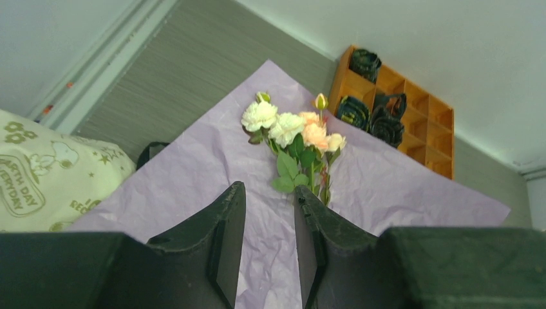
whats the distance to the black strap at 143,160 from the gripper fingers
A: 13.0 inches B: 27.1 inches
A
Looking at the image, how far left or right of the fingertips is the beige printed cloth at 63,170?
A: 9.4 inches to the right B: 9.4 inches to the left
B
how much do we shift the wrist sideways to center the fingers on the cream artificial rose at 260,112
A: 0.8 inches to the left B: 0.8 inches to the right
A
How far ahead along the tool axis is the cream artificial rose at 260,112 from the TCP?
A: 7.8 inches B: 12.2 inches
B
